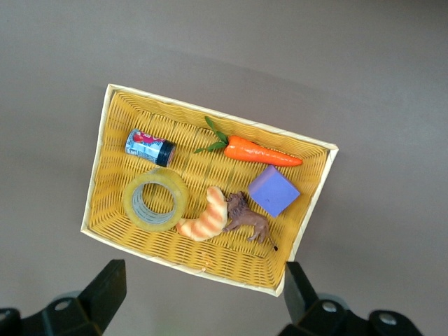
Prompt: To get rid of the tape with a single half-width crop, which side should I cut away, right or left?
Response: left

Prompt: Is this statement false or true: the tape is smaller than the yellow basket located at (x=229, y=259) in real life?
Response: true

Prompt: Which of the tape or the yellow basket located at (x=229, y=259) could be photographed in full against the smaller backdrop?
Response: the tape

Prompt: Would the NumPy slice img[:, img.shape[1] // 2:] include the tape?
Response: no

